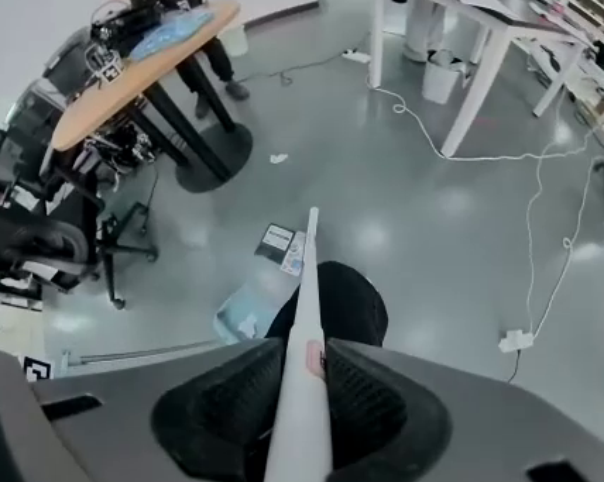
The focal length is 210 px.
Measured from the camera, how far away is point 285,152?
1.22m

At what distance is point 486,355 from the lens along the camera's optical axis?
724 millimetres

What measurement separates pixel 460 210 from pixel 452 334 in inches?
23.88

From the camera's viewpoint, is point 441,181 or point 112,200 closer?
point 441,181

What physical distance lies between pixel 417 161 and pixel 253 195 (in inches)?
36.85

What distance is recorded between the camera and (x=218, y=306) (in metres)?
1.01

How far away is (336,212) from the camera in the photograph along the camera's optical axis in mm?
1049

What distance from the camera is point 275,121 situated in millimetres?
1328

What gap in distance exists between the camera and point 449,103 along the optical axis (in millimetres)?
1148

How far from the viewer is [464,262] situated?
0.86 m

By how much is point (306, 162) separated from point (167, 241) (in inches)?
37.99

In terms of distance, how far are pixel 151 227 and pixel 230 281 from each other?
28.83 inches

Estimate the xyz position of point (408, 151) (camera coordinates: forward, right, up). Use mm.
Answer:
(1085, 606, 509)

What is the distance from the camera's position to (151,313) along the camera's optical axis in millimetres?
1061

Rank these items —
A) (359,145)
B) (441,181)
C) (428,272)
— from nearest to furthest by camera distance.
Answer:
(428,272), (441,181), (359,145)

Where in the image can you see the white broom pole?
[302,353]

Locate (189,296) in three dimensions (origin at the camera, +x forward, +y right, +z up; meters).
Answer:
(1.049, -0.596, -0.299)

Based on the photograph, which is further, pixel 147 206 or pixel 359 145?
pixel 147 206
